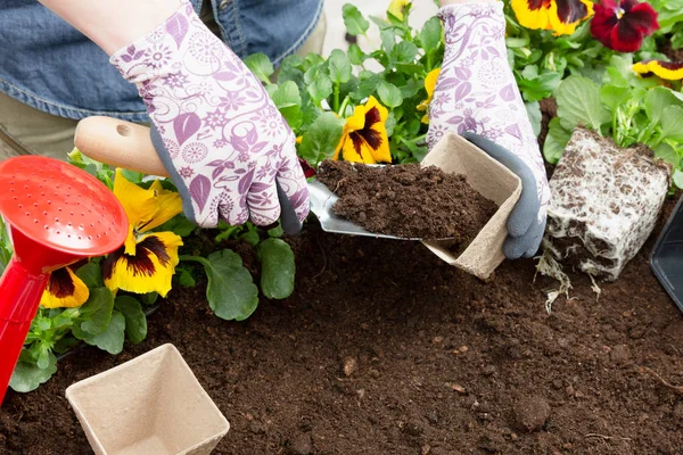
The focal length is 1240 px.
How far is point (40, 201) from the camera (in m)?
0.597
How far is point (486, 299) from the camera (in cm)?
83.1
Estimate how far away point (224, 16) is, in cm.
90.3
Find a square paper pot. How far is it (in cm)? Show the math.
Location: (487, 188)
Opposite edges: (468, 141), (487, 276)
Size in the image = √((487 - 468)² + (276 - 141)²) = 136 px
True size ≈ 8.8 cm
Depth = focal length · true size / size in the image = 1240 · 8.8 / 136 = 80.2 cm
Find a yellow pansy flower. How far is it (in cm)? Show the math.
Location: (142, 246)
Opposite edges: (139, 292), (156, 180)
Size in the image = √((156 - 139)² + (292 - 180)²) = 113 px
True size ≈ 6.9 cm
Depth = focal length · true size / size in the image = 1240 · 6.9 / 113 = 75.7 cm
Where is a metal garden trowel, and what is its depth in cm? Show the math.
Location: (444, 155)
Opposite edges: (75, 141), (509, 213)
Size in the image = √((509 - 75)² + (213 - 141)²) = 440 px
True size ≈ 27.4 cm
Depth = focal length · true size / size in the image = 1240 · 27.4 / 440 = 77.2 cm
